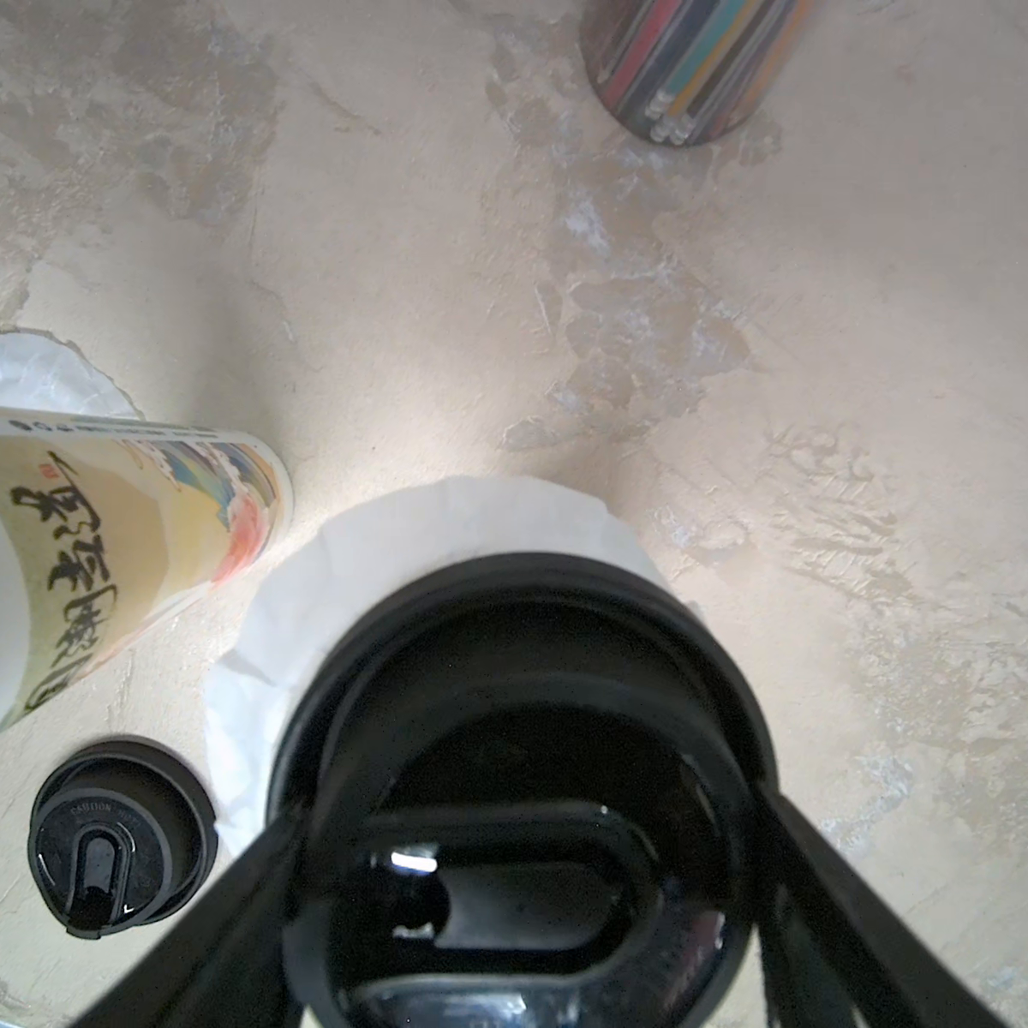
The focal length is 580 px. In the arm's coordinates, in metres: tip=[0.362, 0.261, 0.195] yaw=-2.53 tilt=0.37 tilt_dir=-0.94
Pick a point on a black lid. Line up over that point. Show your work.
Black lid: at (122, 837)
Going straight down, the gripper lands at: (541, 839)
Offset right in the picture ≈ -0.202 m
Offset up in the picture ≈ -0.114 m
Picture right, in the arm's axes = (cos(yaw), sin(yaw)) = (cos(-2.53), sin(-2.53)) = (-0.819, -0.574)
Picture up, in the arm's axes = (-sin(yaw), cos(yaw)) = (0.574, -0.819)
Move = offset right · picture right + offset up · picture up = -0.202 · (-0.819, -0.574) + (-0.114) · (0.574, -0.819) = (0.100, 0.209) m
New position = tip + move = (0.362, 0.261) + (0.100, 0.209) = (0.462, 0.470) m
Distance to move = √(0.100² + 0.209²) = 0.232 m
Lined up to begin with (within 0.02 m)? 0.232 ≥ 0.02, so no
